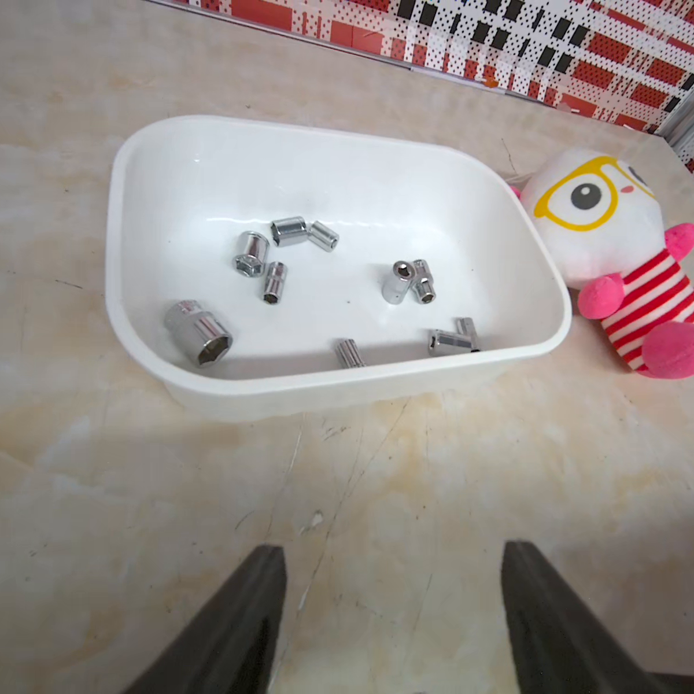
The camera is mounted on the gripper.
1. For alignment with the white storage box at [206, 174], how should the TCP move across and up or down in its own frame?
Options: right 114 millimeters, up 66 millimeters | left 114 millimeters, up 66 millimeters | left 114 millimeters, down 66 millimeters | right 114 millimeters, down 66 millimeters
left 114 millimeters, up 66 millimeters
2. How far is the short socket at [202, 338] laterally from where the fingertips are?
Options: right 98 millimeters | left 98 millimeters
left 98 millimeters
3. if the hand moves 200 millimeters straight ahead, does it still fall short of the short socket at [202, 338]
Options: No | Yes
No
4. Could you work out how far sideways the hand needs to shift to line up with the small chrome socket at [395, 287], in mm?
Right 3 millimeters
